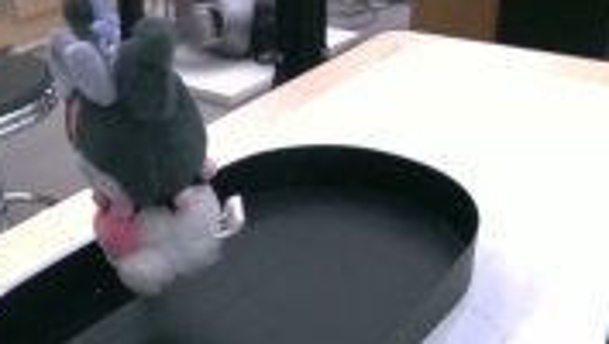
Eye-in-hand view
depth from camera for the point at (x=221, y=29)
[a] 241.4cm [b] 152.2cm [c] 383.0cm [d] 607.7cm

a

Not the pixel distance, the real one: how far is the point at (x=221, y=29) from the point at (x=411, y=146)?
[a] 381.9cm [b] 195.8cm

b

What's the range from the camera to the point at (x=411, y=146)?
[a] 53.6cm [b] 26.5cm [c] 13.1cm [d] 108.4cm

a

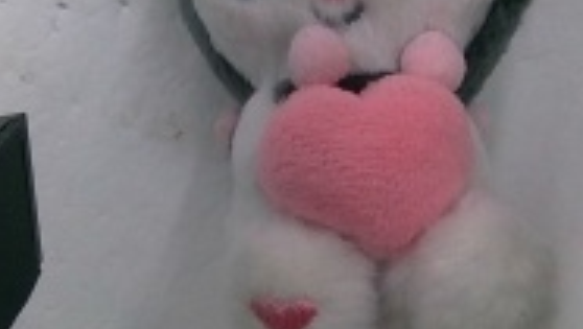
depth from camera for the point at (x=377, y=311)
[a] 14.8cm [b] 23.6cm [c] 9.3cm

c

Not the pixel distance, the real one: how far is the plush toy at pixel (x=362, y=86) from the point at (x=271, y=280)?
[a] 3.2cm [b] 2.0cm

a

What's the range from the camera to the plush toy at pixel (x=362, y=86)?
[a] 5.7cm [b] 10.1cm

b

